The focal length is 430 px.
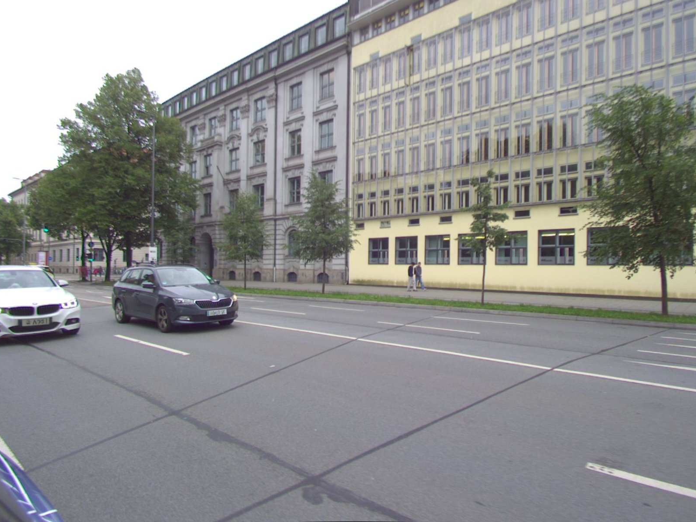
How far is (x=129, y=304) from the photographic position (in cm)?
1082

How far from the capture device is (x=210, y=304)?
11.0 meters

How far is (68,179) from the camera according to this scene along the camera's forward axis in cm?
3648

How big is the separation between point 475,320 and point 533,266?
14438mm

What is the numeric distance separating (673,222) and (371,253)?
2194 centimetres

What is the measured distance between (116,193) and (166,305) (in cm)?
3487

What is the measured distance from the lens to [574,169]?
22863mm

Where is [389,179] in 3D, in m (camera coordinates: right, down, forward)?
(3.00, -5.78, 31.30)

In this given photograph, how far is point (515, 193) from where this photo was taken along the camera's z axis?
2510 centimetres

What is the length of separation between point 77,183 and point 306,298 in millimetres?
27040

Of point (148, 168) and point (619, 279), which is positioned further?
point (148, 168)

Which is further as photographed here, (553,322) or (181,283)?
(553,322)

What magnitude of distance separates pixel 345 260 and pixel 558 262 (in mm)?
15935

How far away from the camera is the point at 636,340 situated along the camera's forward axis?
27.2 ft

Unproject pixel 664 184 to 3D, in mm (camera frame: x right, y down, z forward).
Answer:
(8913, -2105, 12030)

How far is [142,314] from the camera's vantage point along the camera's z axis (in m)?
10.2

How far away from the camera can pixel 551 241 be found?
28464 millimetres

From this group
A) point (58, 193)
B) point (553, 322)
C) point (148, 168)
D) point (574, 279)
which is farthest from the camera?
point (148, 168)

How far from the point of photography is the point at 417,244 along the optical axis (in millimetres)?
35691

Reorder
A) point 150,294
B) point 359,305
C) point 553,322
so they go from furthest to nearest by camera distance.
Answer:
point 359,305 > point 553,322 > point 150,294

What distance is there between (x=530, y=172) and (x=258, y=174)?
26.2 meters

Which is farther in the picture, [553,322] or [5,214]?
[5,214]

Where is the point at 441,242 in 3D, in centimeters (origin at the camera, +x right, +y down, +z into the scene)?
(627, -123, 2884)
